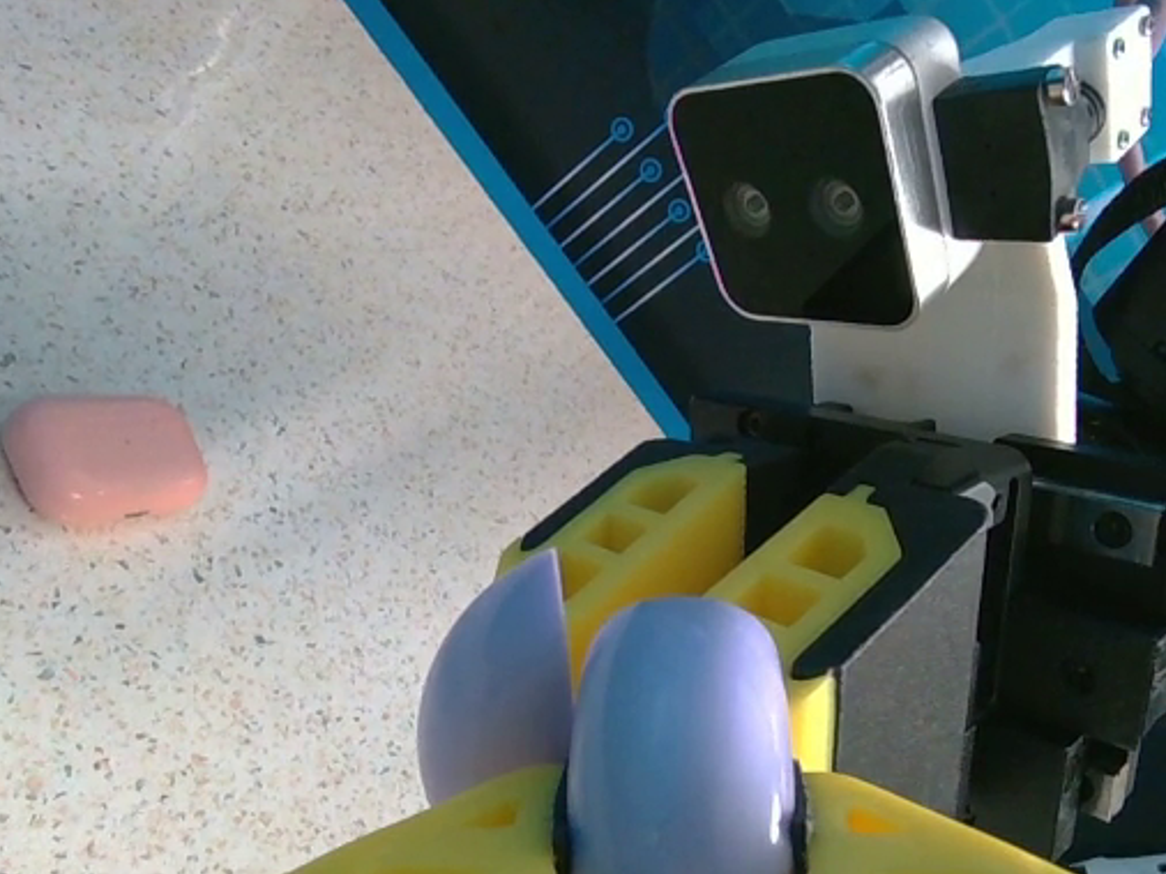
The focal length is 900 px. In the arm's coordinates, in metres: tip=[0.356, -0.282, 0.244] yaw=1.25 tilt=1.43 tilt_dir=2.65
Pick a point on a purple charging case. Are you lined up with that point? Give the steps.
Purple charging case: at (674, 706)
Where the gripper would land if it went straight down: below the picture
Error right in the picture ≈ -0.020 m
Error up in the picture ≈ -0.003 m
Picture right, in the arm's axes = (cos(yaw), sin(yaw)) = (cos(1.25), sin(1.25)) = (0.315, 0.949)
Picture up, in the arm's axes = (-sin(yaw), cos(yaw)) = (-0.949, 0.315)
Move = error right · picture right + error up · picture up = -0.020 · (0.315, 0.949) + (-0.003) · (-0.949, 0.315) = (-0.003, -0.020) m
Target = tip + move = (0.356, -0.282) + (-0.003, -0.020) = (0.353, -0.302) m
Length of the move = √((-0.003)² + (-0.020)²) = 0.02022 m
Lined up (within 0.02 m)? 0.02022 ≥ 0.02, so no
